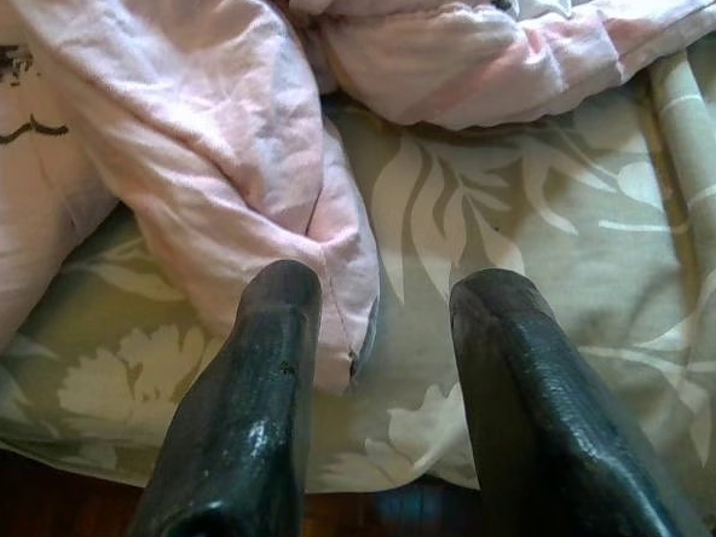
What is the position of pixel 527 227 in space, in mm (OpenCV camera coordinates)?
(85, -20, 244)

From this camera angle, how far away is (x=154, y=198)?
0.530 ft

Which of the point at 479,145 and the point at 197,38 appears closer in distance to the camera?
the point at 197,38

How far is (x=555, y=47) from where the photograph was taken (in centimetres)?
21.6

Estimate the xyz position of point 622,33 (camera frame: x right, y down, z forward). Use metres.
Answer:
(0.129, -0.115, 0.236)

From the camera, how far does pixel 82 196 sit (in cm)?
19.9

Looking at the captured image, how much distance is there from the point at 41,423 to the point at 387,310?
18.1 centimetres

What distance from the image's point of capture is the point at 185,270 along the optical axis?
166 millimetres

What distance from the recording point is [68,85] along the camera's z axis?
0.539ft

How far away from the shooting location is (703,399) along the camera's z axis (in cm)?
22.1

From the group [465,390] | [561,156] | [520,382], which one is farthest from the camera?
[561,156]

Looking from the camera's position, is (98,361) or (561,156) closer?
(98,361)

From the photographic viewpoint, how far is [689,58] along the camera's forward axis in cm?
28.0

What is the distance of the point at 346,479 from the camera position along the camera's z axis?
0.257 metres

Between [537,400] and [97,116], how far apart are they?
0.541 ft

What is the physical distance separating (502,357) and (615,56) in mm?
221

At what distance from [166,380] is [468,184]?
176mm

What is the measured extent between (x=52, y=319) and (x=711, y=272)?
300mm

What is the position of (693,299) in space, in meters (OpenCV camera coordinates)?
(0.157, 0.015, 0.228)

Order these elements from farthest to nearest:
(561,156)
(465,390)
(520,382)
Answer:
1. (561,156)
2. (465,390)
3. (520,382)

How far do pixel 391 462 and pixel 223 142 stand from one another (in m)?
0.167

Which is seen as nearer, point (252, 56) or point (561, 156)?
point (252, 56)

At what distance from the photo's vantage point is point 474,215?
0.808ft
